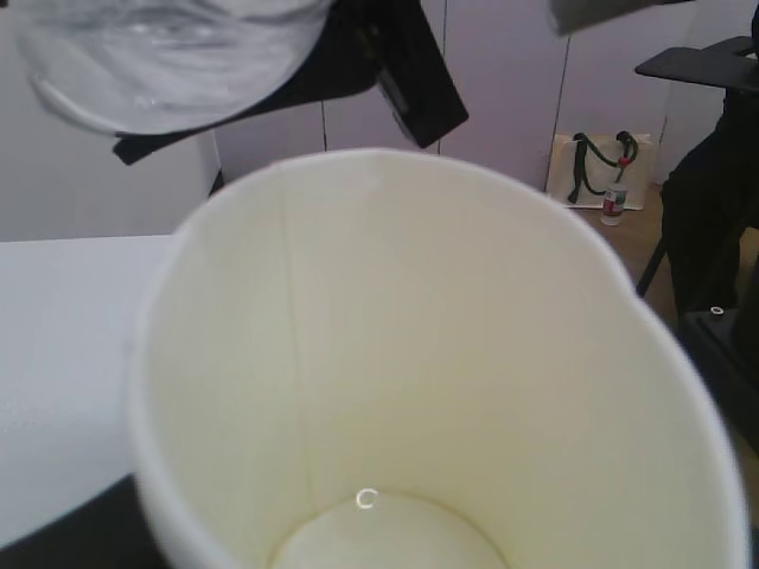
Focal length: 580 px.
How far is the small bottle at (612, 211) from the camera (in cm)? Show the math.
Physical size: about 14.4 cm
Edges: (610, 226), (618, 184)
Apparent size = sqrt((618 - 610)^2 + (226 - 184)^2) = 43 px
Distance from the camera = focal length * physical size / apparent size = 580 * 14.4 / 43 = 194.2 cm
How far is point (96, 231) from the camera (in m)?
1.097
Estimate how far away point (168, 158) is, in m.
1.499
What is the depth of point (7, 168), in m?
0.831
